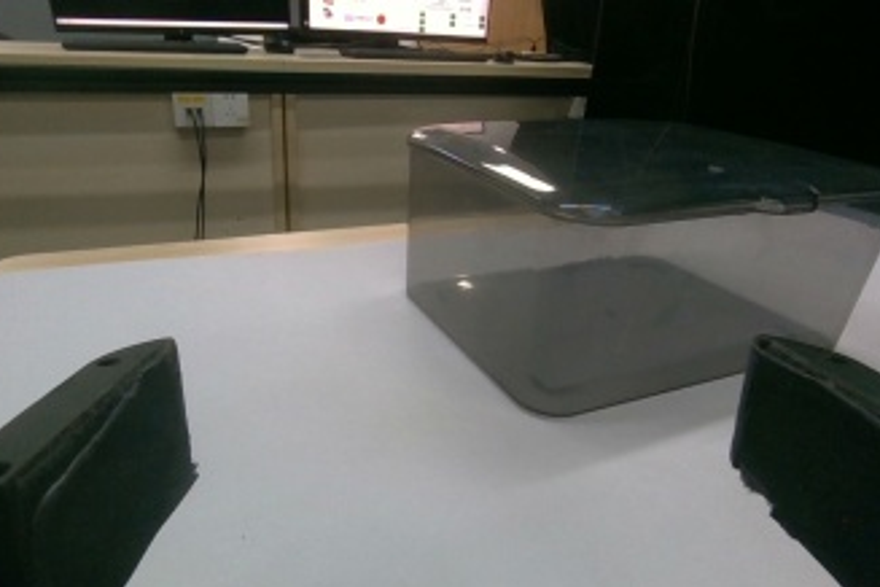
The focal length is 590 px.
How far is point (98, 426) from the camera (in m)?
0.068
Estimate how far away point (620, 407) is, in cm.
28.1
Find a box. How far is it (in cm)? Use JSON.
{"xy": [641, 257], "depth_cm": 24.4}
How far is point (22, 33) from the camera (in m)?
1.578
